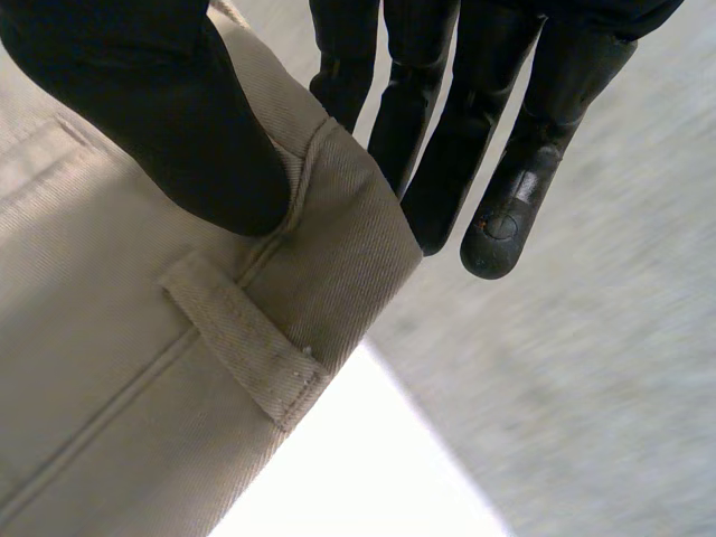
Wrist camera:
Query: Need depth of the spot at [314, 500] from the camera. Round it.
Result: 16 inches.
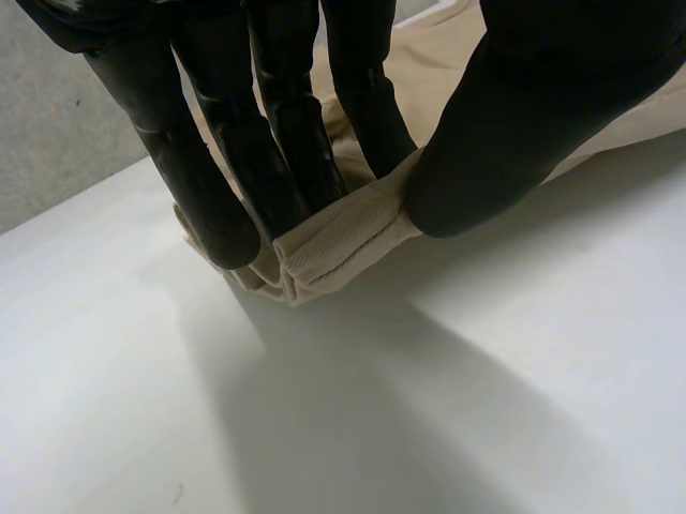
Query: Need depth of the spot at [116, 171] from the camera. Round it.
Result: 24 inches.
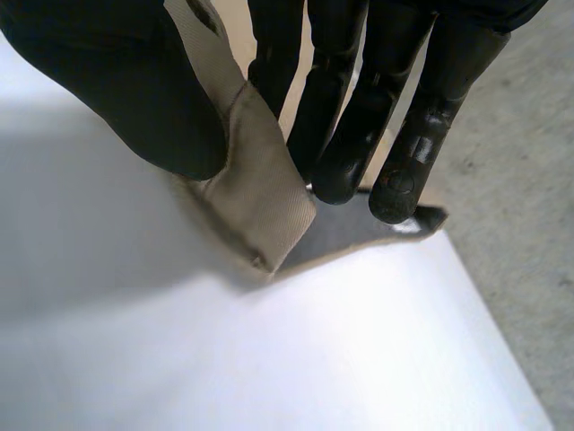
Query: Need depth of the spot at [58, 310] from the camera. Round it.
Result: 4 inches.
